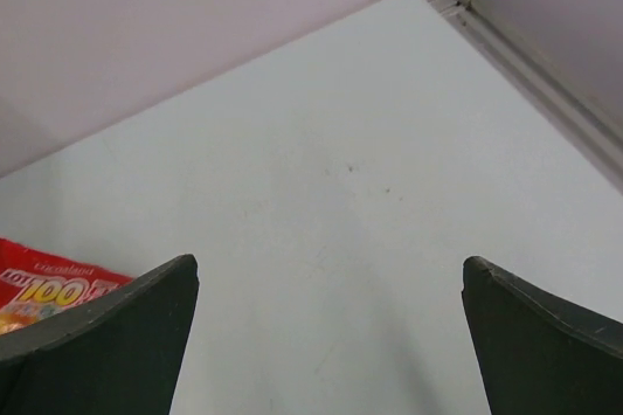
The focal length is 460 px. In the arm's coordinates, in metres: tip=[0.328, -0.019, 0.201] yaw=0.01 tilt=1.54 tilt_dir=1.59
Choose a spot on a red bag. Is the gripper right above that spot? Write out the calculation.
Red bag: pixel (11, 286)
Going straight down, the gripper lands at: (419, 406)
Offset right in the picture ≈ -0.278 m
Offset up in the picture ≈ 0.082 m
Picture right, in the arm's axes = (cos(yaw), sin(yaw)) = (cos(0.01), sin(0.01)) = (1.000, 0.010)
Picture up, in the arm's axes = (-sin(yaw), cos(yaw)) = (-0.010, 1.000)
Move = offset right × picture right + offset up × picture up = -0.278 × (1.000, 0.010) + 0.082 × (-0.010, 1.000) = (-0.279, 0.079) m
Target = tip + move = (0.328, -0.019) + (-0.279, 0.079) = (0.049, 0.060) m
Length of the move = √((-0.279)² + 0.079²) = 0.290 m
Lined up (within 0.02 m)? 0.290 ≥ 0.02, so no
